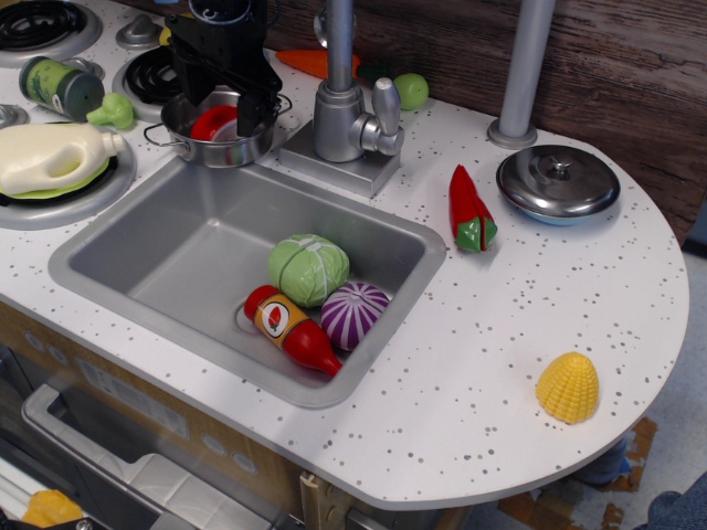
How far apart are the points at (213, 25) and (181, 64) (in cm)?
7.6
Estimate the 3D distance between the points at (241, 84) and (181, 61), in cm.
4.8
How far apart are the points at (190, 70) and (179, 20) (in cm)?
3.6
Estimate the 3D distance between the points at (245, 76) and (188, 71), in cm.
5.8
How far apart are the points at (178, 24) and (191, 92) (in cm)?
5.6
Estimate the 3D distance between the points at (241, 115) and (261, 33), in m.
0.06
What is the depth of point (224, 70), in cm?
48.2
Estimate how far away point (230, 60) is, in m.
0.47
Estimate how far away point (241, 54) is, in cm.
48.2
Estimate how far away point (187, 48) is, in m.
0.50
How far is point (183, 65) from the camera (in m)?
0.51
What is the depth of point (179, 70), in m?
0.51
